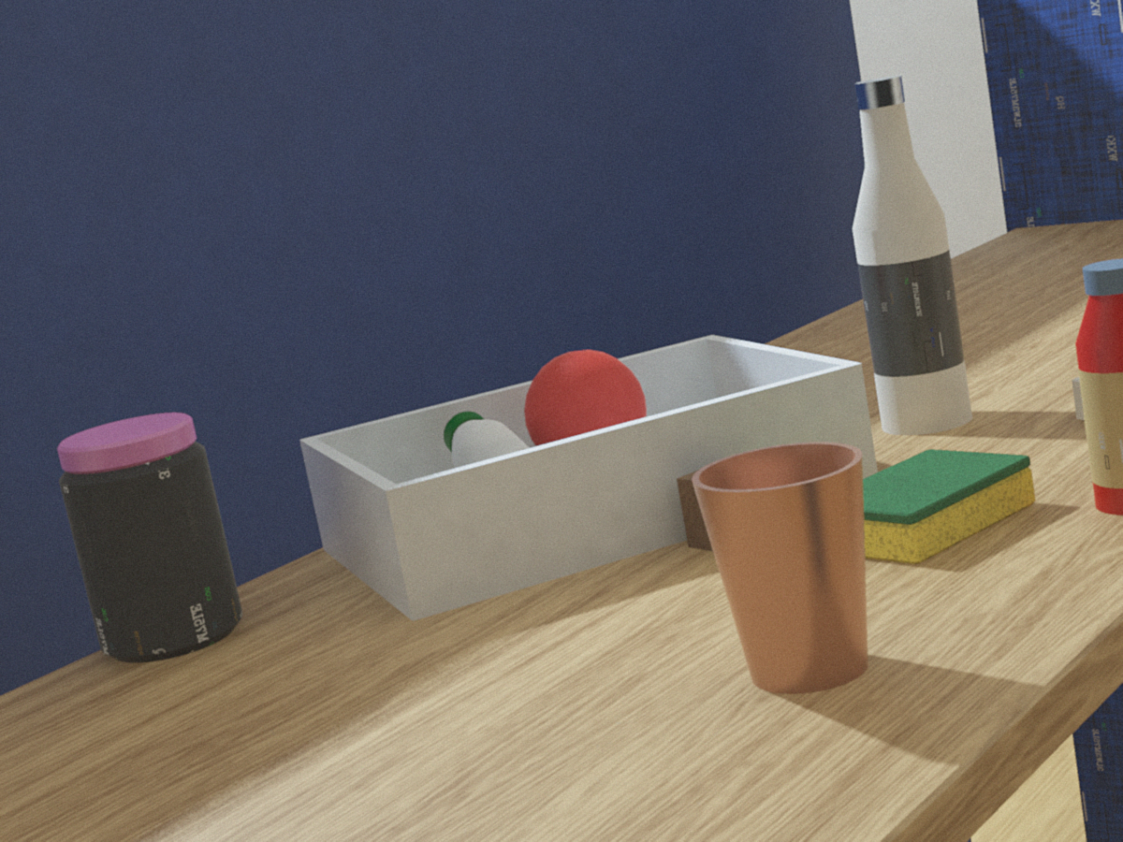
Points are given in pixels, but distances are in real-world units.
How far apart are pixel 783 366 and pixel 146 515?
413 millimetres

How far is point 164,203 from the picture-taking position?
1295 millimetres

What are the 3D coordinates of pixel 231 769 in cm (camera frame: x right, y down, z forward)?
(-15.0, 15.9, 81.4)

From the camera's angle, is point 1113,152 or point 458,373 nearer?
point 458,373

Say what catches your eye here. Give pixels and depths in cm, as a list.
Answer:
- cup [792, 560]: 75.7 cm
- jar [149, 538]: 97.6 cm

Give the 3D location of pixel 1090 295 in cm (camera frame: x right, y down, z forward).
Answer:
(27.4, -6.5, 92.5)

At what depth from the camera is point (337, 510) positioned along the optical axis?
1096mm

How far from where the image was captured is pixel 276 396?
1.38 m

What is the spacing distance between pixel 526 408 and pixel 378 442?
106mm

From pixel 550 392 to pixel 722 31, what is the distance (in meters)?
0.86

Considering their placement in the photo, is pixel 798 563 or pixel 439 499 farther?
pixel 439 499

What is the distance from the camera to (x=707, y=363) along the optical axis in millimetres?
1242

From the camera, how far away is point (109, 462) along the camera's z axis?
3.179ft

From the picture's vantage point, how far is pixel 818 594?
76.3 cm

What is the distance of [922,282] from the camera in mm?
1154

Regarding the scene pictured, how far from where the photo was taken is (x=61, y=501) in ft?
4.02

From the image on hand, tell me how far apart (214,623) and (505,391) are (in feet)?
0.92

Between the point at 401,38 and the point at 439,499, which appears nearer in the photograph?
the point at 439,499
